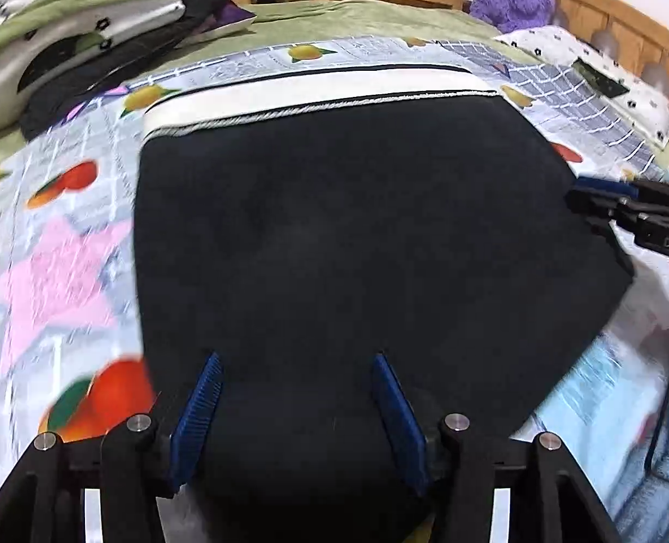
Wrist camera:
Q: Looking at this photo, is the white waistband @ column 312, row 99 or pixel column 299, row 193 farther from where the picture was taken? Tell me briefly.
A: The more distant is the white waistband @ column 312, row 99.
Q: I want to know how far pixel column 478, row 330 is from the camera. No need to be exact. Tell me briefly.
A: It's about 0.14 metres away.
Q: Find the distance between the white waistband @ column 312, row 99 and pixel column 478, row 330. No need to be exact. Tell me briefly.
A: Estimated: 0.18 metres.
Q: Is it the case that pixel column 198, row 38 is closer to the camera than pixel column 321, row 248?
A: no
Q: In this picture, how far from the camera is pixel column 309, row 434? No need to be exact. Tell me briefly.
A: Depth: 0.11 metres.
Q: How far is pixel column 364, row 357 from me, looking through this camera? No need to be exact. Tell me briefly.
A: Depth: 0.13 metres.
